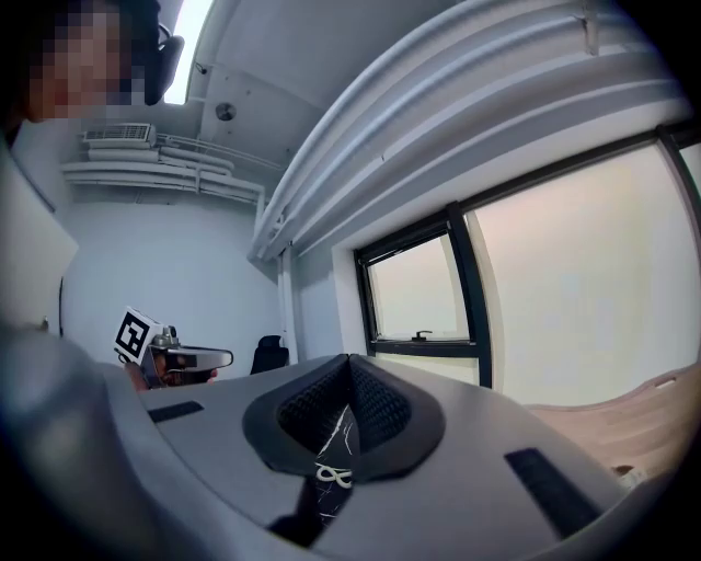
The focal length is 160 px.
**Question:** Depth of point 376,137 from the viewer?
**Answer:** Point 376,137 sits about 63.6 centimeters away.

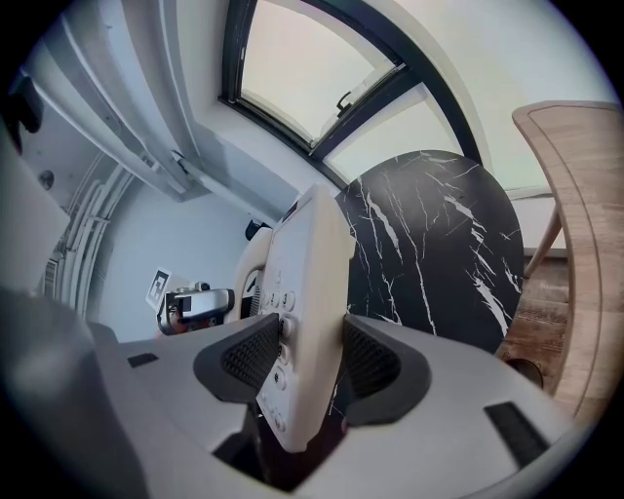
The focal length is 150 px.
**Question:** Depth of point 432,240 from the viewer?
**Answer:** Point 432,240 sits about 21.7 centimeters away.

